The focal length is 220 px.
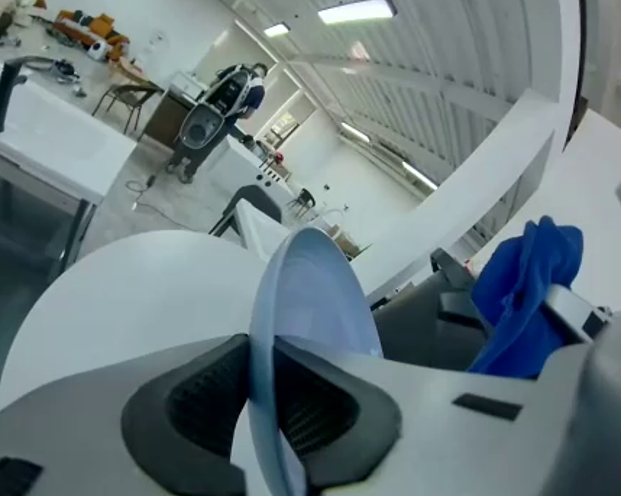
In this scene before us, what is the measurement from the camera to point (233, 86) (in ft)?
5.18

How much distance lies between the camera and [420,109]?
2793 mm

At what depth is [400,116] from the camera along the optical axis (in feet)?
11.27

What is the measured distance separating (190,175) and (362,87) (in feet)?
11.46

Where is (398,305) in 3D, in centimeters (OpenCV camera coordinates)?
(31.1, 20.1, 76.7)

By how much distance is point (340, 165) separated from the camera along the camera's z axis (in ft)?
16.11

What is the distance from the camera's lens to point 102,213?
102.4 centimetres

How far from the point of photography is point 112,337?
0.412ft

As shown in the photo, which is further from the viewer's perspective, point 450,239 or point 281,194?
point 281,194

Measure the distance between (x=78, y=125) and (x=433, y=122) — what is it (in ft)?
12.39

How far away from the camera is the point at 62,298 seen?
101 mm

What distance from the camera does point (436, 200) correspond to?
121.4cm

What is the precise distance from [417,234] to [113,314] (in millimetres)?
1326

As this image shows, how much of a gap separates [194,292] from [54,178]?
48.8cm

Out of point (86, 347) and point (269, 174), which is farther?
point (269, 174)

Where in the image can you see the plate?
(301, 308)

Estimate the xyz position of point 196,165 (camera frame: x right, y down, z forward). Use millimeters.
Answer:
(-1226, -913, 2060)

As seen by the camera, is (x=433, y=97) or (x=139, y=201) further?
(x=433, y=97)
